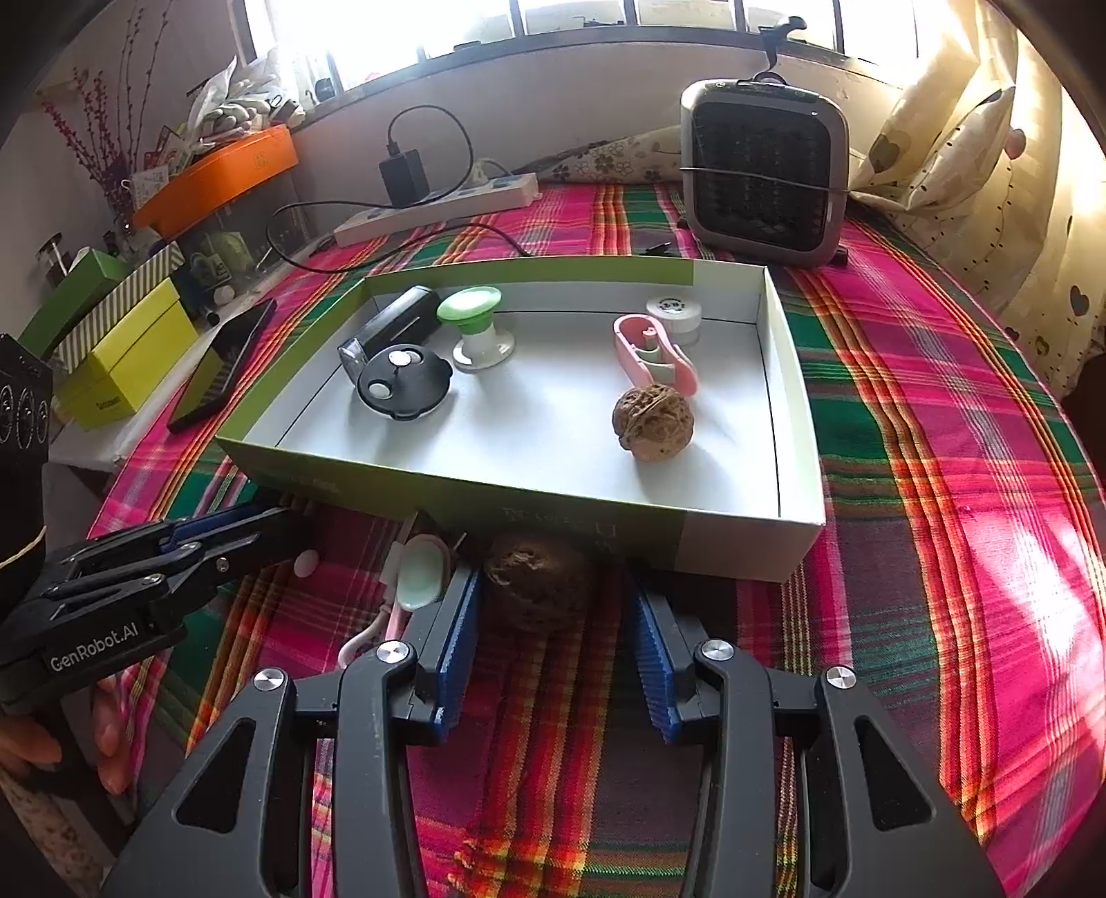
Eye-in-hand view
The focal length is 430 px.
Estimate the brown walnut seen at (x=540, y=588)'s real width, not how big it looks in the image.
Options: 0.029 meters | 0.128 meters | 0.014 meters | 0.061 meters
0.029 meters
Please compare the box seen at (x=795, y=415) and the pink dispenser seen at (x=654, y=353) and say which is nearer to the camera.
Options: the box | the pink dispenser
the box
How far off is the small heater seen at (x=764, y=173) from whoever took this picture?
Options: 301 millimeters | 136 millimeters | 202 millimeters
202 millimeters
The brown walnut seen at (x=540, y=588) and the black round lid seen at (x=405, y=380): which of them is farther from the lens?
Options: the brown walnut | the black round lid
the black round lid
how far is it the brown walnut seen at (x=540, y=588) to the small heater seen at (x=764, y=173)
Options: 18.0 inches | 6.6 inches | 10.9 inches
10.9 inches
